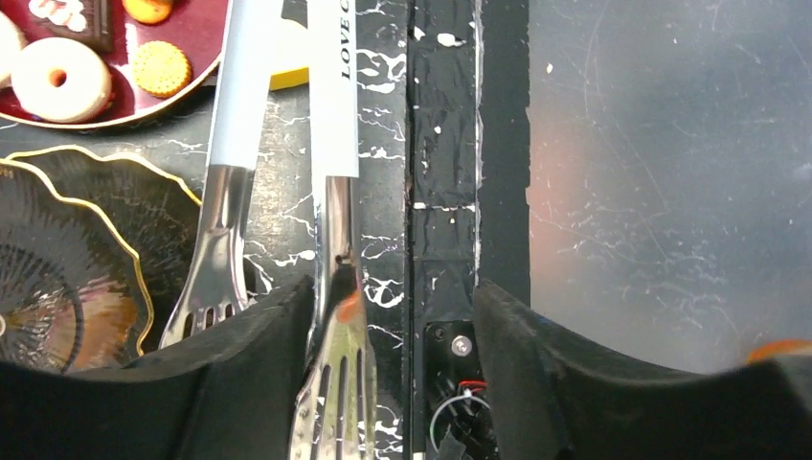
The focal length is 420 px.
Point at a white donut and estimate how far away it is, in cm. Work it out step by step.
Location: (60, 74)
Edge pixels: (61, 37), (61, 122)
Size in the image = 122 - 37 = 85 px
Actual size ~ 6.9 cm
Depth = focal length * actual size / size in the image = 420 * 6.9 / 85 = 34.1 cm
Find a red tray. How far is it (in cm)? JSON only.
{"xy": [192, 28], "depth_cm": 37.3}
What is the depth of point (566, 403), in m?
0.06
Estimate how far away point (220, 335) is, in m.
0.09
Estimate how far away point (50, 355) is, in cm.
24.9
